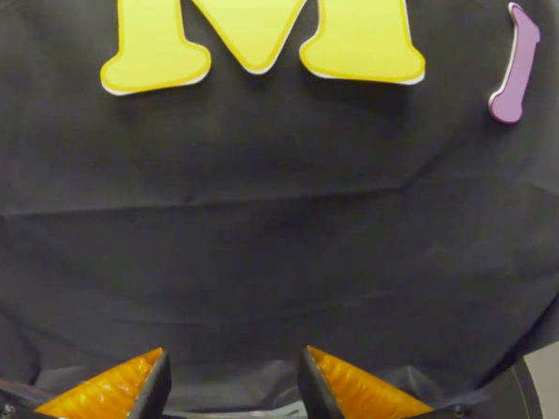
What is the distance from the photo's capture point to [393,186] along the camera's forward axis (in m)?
0.411

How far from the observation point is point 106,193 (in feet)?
1.110

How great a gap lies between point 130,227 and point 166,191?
0.084 metres

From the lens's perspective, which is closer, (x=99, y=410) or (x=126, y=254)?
(x=99, y=410)

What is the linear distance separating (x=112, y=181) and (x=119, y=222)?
70 mm

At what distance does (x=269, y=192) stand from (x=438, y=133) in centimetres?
25.9

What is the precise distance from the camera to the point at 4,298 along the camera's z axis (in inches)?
16.04

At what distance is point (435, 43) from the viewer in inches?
11.40

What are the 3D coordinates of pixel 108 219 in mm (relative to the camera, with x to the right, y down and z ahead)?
(-227, 11, 359)

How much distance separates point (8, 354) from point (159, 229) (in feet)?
2.511

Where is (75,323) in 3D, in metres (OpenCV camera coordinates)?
(-0.421, 0.267, 0.484)

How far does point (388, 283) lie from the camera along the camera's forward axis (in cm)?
53.0

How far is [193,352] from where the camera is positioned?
57.3cm

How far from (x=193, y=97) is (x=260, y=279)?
32.5 centimetres

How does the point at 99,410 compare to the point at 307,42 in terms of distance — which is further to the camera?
the point at 307,42

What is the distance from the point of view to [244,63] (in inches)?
10.89

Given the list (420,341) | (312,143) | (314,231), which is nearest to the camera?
(312,143)

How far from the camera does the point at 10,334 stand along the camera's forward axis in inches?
18.75

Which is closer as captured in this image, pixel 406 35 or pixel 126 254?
pixel 406 35

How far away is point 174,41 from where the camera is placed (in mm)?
250

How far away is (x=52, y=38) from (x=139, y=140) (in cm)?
18.8

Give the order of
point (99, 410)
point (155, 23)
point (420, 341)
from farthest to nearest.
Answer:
point (420, 341) > point (155, 23) > point (99, 410)

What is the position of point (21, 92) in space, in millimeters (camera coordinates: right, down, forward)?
(-290, -171, 229)
